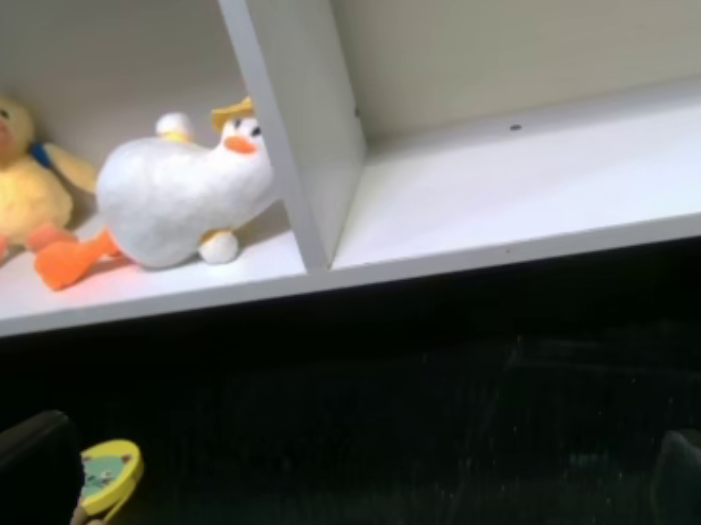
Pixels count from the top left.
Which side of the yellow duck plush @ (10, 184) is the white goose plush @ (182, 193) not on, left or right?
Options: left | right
left
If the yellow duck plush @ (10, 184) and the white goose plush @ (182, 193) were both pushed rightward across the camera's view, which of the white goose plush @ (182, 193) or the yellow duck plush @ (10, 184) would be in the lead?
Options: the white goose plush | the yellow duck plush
the white goose plush
